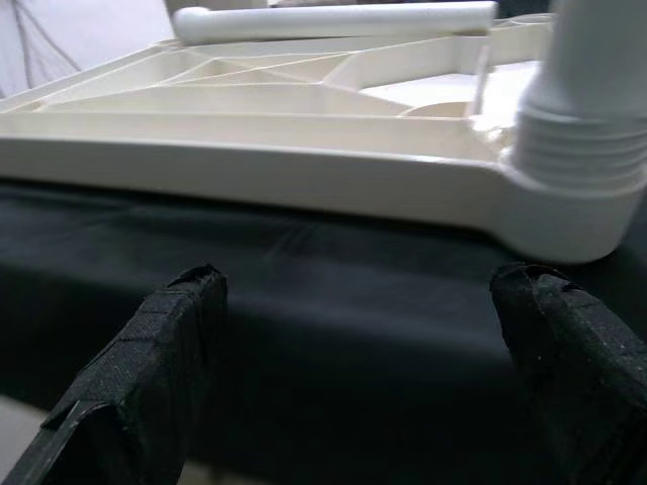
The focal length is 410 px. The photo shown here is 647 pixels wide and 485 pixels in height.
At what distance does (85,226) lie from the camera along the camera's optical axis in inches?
9.10

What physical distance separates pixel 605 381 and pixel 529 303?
0.022m

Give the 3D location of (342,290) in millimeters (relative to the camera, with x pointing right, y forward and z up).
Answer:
(7, 166, -22)

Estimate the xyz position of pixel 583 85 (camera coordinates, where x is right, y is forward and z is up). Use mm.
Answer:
(85, 133, 49)

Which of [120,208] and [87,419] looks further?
[120,208]

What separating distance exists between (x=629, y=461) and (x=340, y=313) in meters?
0.100

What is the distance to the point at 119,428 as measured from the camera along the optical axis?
0.198ft

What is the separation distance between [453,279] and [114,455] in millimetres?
132

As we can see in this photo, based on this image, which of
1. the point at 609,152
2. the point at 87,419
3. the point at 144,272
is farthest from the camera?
the point at 144,272

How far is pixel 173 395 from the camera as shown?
0.073 m

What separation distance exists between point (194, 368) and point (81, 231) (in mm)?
183

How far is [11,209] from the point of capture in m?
0.254

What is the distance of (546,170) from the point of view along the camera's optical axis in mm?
149

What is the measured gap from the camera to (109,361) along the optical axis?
0.066 metres

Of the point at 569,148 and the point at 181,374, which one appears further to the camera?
the point at 569,148

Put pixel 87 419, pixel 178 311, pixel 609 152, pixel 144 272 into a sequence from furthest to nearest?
pixel 144 272
pixel 609 152
pixel 178 311
pixel 87 419

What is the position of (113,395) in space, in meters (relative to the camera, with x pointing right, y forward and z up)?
(-0.031, 0.060, -0.024)

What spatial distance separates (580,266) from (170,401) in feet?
0.511

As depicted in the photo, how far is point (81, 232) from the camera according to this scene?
0.226 meters

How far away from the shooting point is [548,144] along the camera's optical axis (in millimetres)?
145

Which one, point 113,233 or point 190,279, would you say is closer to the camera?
point 190,279

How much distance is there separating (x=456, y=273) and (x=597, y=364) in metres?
0.098

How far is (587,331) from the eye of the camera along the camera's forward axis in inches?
2.74
